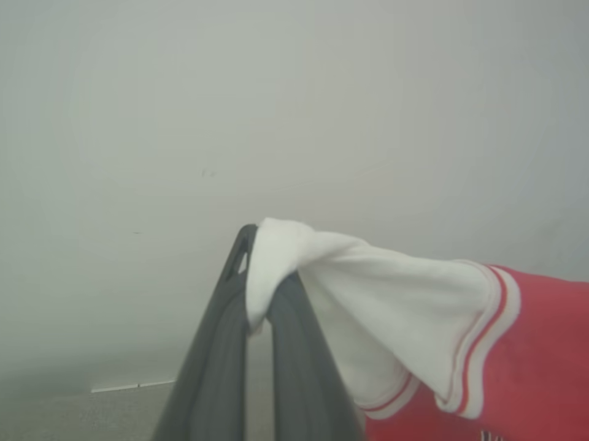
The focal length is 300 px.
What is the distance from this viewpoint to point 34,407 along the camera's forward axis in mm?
339

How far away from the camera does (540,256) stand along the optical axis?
65.0 cm

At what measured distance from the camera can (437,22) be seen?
0.398 meters

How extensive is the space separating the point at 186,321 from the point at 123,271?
145mm

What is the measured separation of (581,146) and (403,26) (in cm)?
42.3

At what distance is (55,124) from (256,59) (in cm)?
26.7

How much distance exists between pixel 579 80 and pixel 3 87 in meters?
0.832

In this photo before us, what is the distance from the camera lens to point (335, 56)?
0.389 meters

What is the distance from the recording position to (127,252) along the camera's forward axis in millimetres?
445

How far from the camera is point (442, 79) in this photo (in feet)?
1.429

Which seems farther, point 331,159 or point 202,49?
point 331,159

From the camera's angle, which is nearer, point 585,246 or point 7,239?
point 7,239

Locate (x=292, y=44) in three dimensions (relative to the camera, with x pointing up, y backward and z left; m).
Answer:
(0.224, -0.370, 0.002)

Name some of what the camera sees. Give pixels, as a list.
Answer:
- sleeve [374,294]

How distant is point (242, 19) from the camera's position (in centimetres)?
34.6

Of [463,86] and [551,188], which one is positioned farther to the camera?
[551,188]

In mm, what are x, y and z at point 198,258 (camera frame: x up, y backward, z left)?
(-62, -476, 156)

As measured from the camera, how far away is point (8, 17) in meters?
0.287
